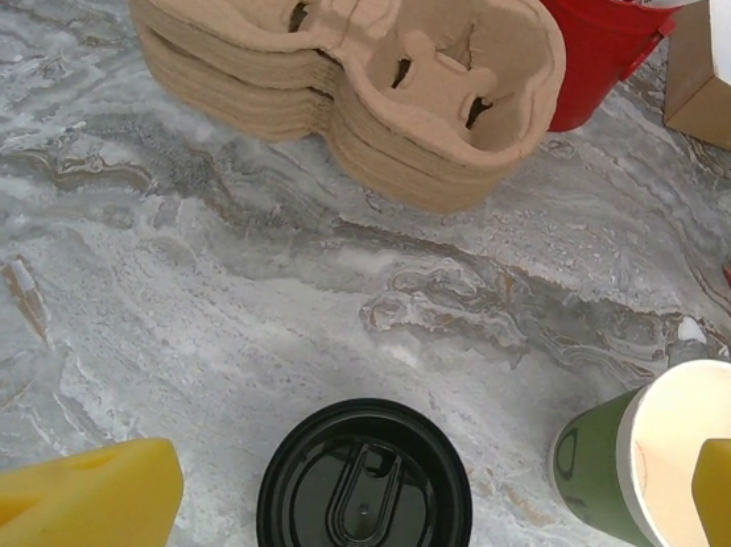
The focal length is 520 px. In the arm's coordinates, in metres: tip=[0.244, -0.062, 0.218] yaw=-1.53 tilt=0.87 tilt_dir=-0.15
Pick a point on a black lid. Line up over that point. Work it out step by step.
Black lid: at (364, 500)
Going straight down, the gripper lands at: (362, 485)
Offset right in the image: about 0.001 m
Offset up in the image: about -0.007 m
Image right, in the arm's axes = (cos(yaw), sin(yaw)) = (cos(-1.53), sin(-1.53)) = (0.041, -0.999)
Image up, in the arm's axes = (-sin(yaw), cos(yaw)) = (0.999, 0.041)
Move = offset right * image right + offset up * image up = 0.001 * (0.041, -0.999) + (-0.007) * (0.999, 0.041) = (-0.007, -0.001) m
Target = tip + move = (0.244, -0.062) + (-0.007, -0.001) = (0.237, -0.063) m
Length of the move = sqrt((-0.007)^2 + (-0.001)^2) = 0.007 m
Lined up before the move (within 0.02 m)? 0.007 < 0.02, so yes
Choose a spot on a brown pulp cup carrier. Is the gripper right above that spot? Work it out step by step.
Brown pulp cup carrier: at (424, 62)
Going straight down, the gripper lands at: (362, 485)
Offset right in the image: about 0.020 m
Offset up in the image: about 0.217 m
Image right, in the arm's axes = (cos(yaw), sin(yaw)) = (cos(-1.53), sin(-1.53)) = (0.041, -0.999)
Image up, in the arm's axes = (-sin(yaw), cos(yaw)) = (0.999, 0.041)
Move = offset right * image right + offset up * image up = 0.020 * (0.041, -0.999) + 0.217 * (0.999, 0.041) = (0.218, -0.011) m
Target = tip + move = (0.244, -0.062) + (0.218, -0.011) = (0.462, -0.073) m
Length of the move = sqrt(0.218^2 + (-0.011)^2) = 0.218 m
Lined up (within 0.02 m)? 0.218 >= 0.02, so no
